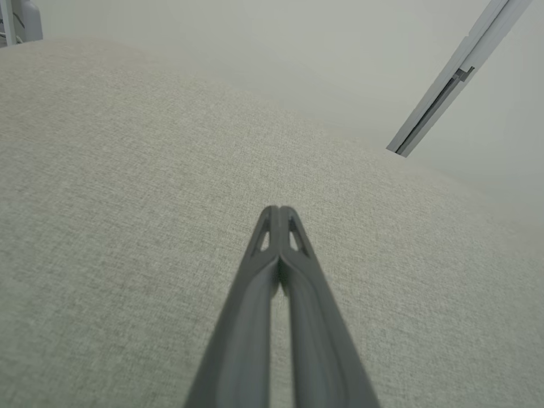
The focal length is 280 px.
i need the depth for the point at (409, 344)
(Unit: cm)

17.6 cm, roughly.

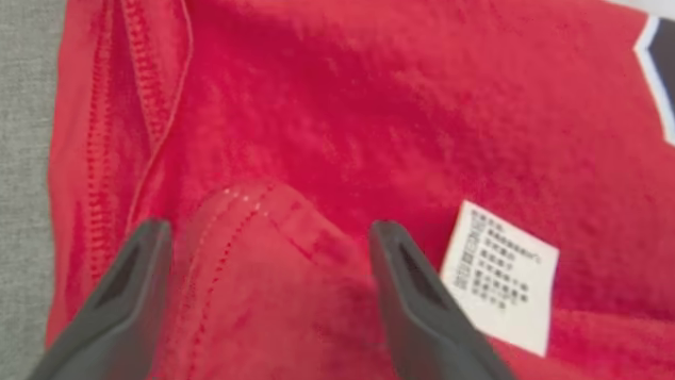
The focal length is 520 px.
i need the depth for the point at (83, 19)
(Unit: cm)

14.8 cm, roughly.

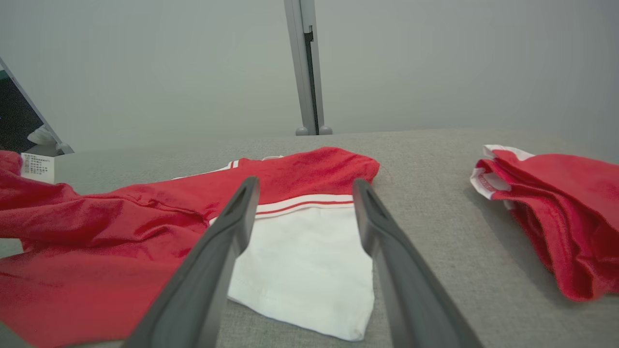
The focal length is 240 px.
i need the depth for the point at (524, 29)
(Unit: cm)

48.3 cm, roughly.

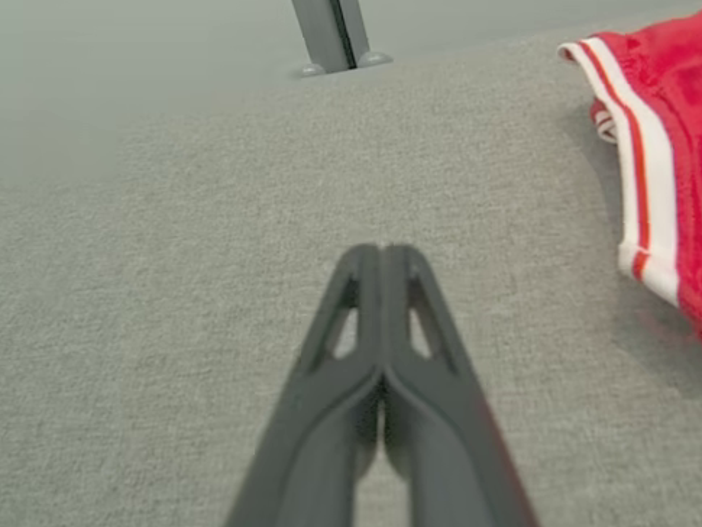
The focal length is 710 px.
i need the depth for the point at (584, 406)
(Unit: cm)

20.2 cm, roughly.

